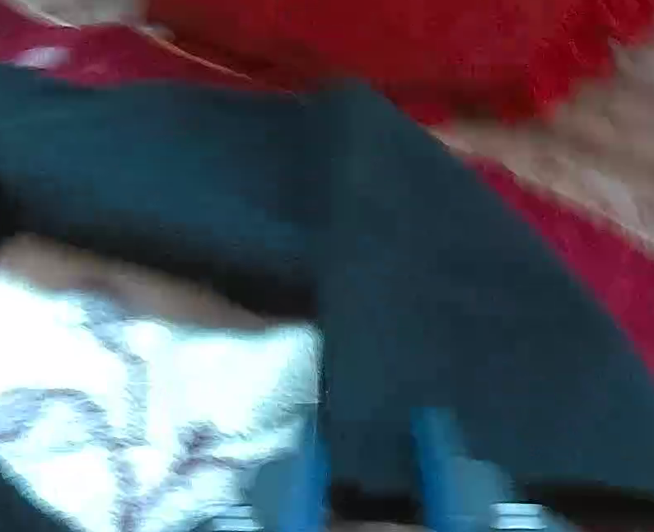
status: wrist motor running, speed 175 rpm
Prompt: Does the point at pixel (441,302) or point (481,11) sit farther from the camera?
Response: point (481,11)

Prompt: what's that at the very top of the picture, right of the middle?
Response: it's something bright red and soft-looking with a fuzzy edge, probably fabric.

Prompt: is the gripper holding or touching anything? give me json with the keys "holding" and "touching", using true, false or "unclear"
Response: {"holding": "unclear", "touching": "unclear"}

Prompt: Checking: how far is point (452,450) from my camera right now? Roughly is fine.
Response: approx. 10 cm

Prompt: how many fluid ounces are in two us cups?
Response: there are 16 us fluid ounces in two us cups.

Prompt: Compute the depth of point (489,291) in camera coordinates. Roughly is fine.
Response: approx. 15 cm

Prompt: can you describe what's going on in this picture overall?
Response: it's a blurry close-up of a dark bluish cloth spread over some red and pinkish material, with a beige surface showing behind. a very bright white area with greyish branching marks sits at the lower left. two blue and grey gripper fingers poke in from the bottom.

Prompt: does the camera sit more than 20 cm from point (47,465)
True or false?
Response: false

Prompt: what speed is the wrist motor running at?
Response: 175 rpm

